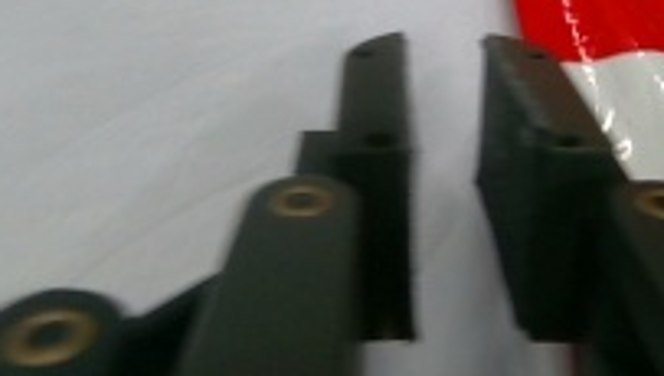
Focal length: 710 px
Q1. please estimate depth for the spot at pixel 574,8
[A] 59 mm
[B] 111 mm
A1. B

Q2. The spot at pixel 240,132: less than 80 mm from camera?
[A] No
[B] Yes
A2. A

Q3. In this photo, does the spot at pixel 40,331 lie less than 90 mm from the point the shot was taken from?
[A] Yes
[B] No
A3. A

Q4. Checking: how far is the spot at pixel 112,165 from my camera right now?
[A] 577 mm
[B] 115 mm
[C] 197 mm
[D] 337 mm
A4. B

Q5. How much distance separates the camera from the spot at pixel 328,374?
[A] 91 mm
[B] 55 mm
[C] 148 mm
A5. B

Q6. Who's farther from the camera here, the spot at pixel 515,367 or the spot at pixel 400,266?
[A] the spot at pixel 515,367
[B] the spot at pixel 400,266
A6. A

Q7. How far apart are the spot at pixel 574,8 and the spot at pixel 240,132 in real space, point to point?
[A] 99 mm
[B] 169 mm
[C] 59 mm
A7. C

